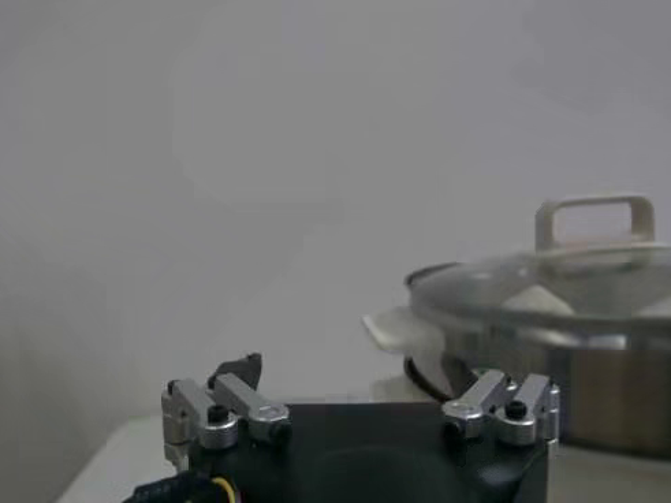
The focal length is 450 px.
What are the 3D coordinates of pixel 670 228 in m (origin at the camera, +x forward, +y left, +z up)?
(0.692, -0.509, 0.034)

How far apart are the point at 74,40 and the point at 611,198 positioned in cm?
79.6

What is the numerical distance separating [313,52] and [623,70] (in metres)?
0.450

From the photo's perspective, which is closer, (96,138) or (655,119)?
(96,138)

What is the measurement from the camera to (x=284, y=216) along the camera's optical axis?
0.647 m

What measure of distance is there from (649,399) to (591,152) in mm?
544

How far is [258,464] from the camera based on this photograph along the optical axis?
0.455 feet

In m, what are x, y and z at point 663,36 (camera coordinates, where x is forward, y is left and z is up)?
(0.662, -0.474, 0.310)

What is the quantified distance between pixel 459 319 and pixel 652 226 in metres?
0.561

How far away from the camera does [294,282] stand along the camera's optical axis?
0.655 meters

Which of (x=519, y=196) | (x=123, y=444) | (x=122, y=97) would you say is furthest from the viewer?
(x=519, y=196)

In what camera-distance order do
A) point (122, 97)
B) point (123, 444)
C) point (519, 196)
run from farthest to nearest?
point (519, 196) > point (122, 97) > point (123, 444)

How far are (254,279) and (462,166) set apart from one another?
342 mm

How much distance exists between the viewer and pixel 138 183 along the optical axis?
0.629 metres

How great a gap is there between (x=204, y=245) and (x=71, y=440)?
35.3 centimetres

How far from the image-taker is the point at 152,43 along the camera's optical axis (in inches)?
24.24

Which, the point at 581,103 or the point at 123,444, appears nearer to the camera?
the point at 123,444

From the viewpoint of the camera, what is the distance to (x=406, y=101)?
64.4cm

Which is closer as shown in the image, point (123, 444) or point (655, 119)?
point (123, 444)

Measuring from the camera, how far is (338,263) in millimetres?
658

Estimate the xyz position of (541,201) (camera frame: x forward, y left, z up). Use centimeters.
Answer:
(67.3, -30.5, 7.3)

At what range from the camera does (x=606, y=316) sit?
0.757ft

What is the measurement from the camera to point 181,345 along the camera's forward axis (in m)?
0.650
